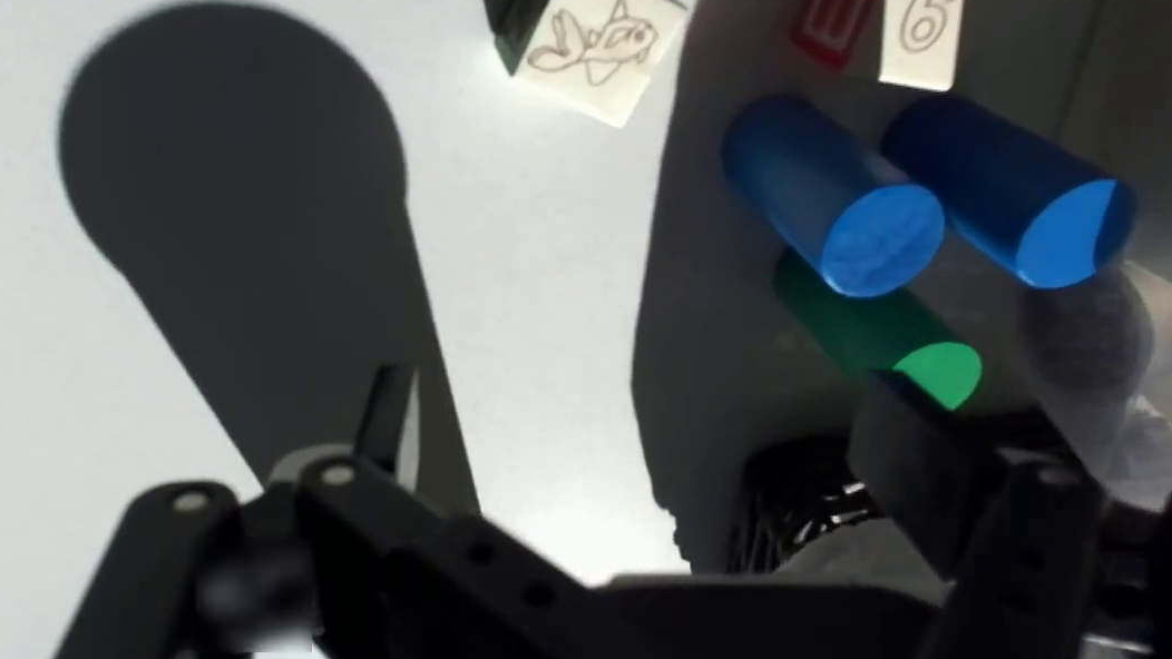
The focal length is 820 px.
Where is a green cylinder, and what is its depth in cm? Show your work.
Pixel: (866, 325)
Endpoints: (783, 302), (981, 367)
Size in pixels = sqrt((981 - 783)**2 + (367 - 302)**2) = 208 px
Real size ~ 5.7 cm
Distance from the camera = focal length * real size / size in pixels = 820 * 5.7 / 208 = 22.5 cm
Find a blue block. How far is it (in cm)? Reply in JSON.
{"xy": [827, 192], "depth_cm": 18.7}
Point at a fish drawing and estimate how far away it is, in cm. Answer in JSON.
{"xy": [604, 41], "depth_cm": 18.1}
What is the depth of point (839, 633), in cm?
8.7
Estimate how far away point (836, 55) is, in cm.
19.7
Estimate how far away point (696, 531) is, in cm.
32.4
